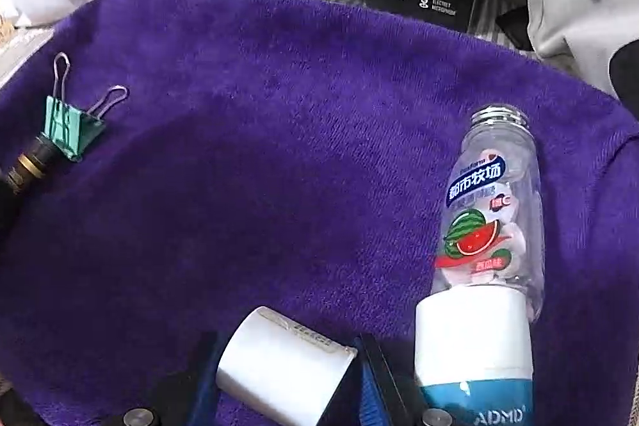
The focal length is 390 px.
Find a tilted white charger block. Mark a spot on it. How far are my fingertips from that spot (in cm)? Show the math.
Where the fingertips would meet: pixel (291, 352), depth ≈ 12.9 cm
Tilted white charger block: pixel (287, 372), depth ≈ 9.9 cm
Ahead = object depth - fingertip depth = 9.9 - 12.9 = -3.0 cm
Right of the fingertips ≈ -0.1 cm
Down from the fingertips ≈ -0.3 cm
Total distance = √(ahead² + right² + down²) = √((-3.0)² + (-0.1)² + (-0.3)²) = 3.0 cm
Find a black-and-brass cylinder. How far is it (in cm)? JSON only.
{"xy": [31, 164], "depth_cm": 17.1}
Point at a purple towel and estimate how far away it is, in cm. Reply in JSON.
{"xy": [248, 97], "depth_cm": 18.7}
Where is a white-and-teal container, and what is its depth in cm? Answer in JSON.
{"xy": [476, 359], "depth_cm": 8.8}
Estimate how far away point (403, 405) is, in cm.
8.1
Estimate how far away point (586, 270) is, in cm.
11.9
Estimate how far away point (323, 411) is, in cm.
9.4
